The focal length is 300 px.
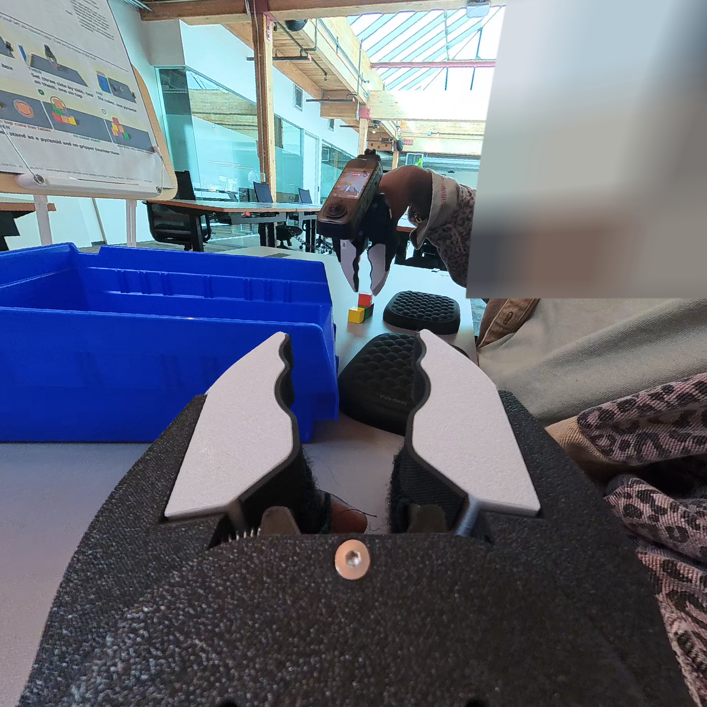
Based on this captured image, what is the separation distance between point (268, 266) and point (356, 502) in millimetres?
278

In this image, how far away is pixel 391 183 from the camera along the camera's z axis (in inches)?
15.57

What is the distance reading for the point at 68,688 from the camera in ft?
0.133

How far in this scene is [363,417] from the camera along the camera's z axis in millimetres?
252

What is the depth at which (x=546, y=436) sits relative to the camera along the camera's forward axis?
0.076 meters

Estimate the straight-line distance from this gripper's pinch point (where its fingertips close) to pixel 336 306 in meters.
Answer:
0.403

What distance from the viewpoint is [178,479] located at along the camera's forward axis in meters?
0.067

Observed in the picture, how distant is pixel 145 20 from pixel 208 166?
172.8 cm

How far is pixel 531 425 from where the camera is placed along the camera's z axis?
7.9 cm

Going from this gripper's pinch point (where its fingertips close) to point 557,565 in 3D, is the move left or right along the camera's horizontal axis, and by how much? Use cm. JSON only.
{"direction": "right", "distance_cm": 3.6}

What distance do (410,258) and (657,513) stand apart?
2.304 metres

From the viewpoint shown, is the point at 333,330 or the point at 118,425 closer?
the point at 118,425

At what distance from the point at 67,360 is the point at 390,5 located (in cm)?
517.7

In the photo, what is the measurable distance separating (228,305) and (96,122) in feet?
1.415

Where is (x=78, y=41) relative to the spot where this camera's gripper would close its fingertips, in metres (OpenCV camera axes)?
(-0.428, -0.479, 0.318)

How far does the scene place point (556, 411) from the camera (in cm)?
24.5

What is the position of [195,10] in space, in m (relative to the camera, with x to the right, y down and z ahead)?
(-2.044, -4.429, 3.834)

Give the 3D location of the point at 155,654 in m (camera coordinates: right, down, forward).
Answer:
(-0.027, 0.041, 0.040)

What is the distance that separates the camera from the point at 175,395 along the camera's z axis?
0.190m

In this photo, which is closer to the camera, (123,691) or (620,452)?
(123,691)

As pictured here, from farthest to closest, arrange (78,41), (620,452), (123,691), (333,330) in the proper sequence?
1. (78,41)
2. (333,330)
3. (620,452)
4. (123,691)

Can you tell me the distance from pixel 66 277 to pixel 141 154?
38.2cm

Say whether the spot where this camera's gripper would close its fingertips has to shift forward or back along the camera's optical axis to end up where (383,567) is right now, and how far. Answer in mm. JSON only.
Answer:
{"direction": "back", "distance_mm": 96}

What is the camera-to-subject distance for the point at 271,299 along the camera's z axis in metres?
0.367

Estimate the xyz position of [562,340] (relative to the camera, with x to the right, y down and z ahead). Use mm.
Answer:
(204, -12, 290)

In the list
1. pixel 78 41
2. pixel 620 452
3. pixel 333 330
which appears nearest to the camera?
pixel 620 452

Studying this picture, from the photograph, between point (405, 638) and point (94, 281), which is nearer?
point (405, 638)
